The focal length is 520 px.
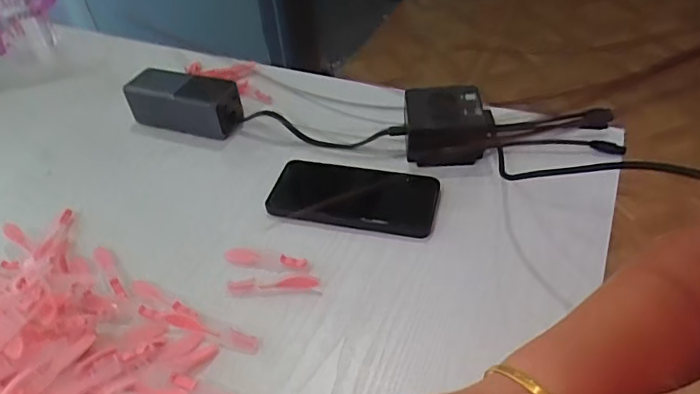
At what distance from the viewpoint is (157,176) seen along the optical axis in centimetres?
53.5

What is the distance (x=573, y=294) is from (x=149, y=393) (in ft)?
1.065

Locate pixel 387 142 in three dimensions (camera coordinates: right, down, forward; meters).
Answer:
(0.039, -0.056, 0.535)

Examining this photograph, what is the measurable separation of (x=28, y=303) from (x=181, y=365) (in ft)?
0.399

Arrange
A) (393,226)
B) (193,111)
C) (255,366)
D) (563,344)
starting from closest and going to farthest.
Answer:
(563,344) < (255,366) < (393,226) < (193,111)

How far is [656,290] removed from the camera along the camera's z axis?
32.5 centimetres

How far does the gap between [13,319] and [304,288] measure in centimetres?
21.4

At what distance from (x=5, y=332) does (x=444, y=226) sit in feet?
1.166

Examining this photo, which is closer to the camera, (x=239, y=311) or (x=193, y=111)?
(x=239, y=311)

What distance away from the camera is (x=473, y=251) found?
0.446m

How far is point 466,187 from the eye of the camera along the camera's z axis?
1.669ft

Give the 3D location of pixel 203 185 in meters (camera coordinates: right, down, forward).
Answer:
(-0.149, -0.011, 0.525)

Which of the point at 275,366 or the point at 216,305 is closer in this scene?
the point at 275,366

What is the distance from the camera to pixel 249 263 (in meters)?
0.447

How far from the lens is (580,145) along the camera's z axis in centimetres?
53.7

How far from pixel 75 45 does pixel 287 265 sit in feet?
1.788

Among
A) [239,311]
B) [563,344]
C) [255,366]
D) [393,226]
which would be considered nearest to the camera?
[563,344]

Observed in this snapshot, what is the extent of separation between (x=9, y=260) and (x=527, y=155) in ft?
1.682

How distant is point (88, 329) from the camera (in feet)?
1.274

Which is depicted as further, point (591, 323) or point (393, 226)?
point (393, 226)

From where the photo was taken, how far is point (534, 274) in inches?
16.83

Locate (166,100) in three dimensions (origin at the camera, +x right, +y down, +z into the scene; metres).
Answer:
(-0.204, -0.106, 0.574)

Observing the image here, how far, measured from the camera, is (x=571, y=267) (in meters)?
0.433
